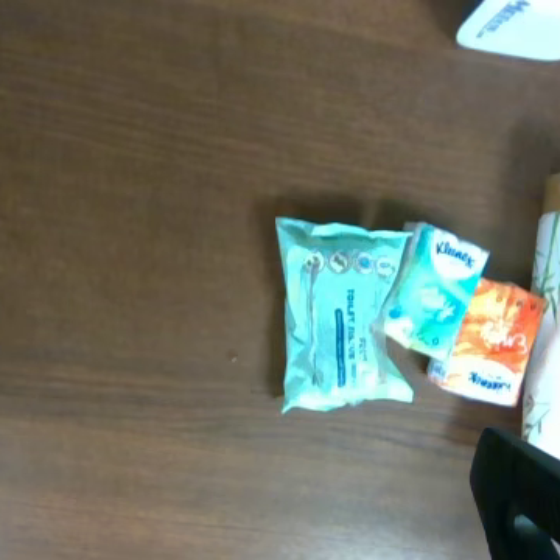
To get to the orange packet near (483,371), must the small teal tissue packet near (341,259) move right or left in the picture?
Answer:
right
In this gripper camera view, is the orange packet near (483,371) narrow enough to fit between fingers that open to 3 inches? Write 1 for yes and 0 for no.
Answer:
1
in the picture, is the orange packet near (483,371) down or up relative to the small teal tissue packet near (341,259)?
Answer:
down
